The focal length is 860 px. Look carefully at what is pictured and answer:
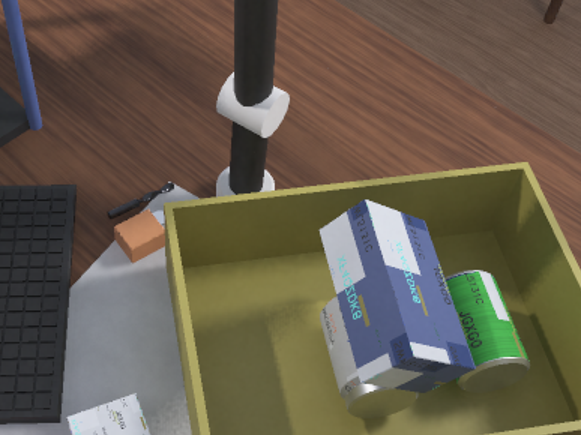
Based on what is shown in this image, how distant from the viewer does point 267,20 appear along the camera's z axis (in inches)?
31.05

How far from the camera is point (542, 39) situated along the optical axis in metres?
2.262

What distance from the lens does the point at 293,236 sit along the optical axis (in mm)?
975

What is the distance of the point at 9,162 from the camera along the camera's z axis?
3.449 feet

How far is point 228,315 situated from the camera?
3.119ft

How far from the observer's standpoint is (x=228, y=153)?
1.094 meters

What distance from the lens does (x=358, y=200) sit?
3.100 feet
